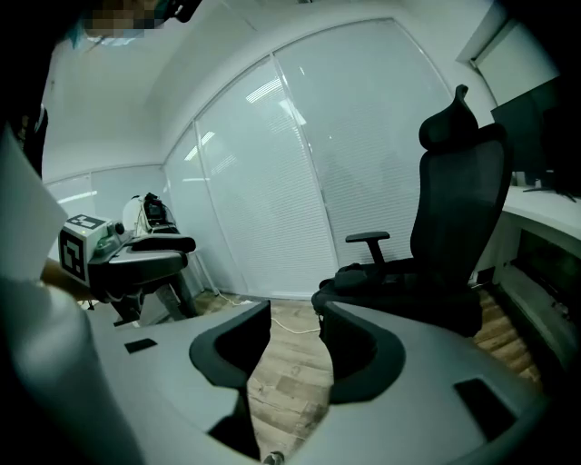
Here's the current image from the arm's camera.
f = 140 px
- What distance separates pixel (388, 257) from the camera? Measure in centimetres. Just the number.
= 90.2
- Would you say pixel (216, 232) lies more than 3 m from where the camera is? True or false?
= False
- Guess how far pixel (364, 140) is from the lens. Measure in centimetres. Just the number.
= 74.4
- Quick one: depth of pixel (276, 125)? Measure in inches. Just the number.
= 36.3
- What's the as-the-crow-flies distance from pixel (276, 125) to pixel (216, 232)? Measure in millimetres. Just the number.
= 1314
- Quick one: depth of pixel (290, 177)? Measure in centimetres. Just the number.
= 101.1
